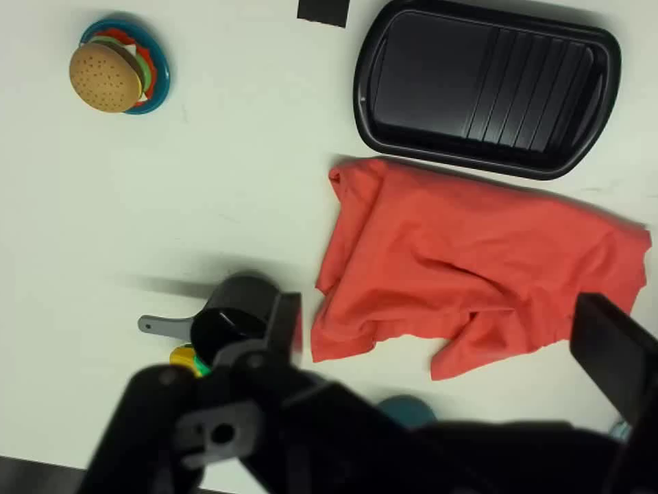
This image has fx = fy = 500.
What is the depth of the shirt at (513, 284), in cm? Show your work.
True size ≈ 38.8 cm
Opposite edges: (323, 256), (633, 303)
Size in pixels = √((633 - 323)² + (303 - 256)²) = 314 px
Distance = focal length · true size / size in pixels = 500 · 38.8 / 314 = 61.8 cm
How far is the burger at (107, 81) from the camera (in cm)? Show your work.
True size ≈ 7.7 cm
Opposite edges: (90, 106), (136, 43)
Size in pixels = √((136 - 90)² + (106 - 43)²) = 78 px
Distance = focal length · true size / size in pixels = 500 · 7.7 / 78 = 49.4 cm
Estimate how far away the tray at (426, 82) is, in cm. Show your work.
True size ≈ 25.9 cm
Opposite edges: (355, 65), (611, 113)
Size in pixels = √((611 - 355)² + (113 - 65)²) = 260 px
Distance = focal length · true size / size in pixels = 500 · 25.9 / 260 = 49.8 cm
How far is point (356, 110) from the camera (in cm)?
53.0
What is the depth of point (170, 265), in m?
0.679
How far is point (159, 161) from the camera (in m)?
0.600
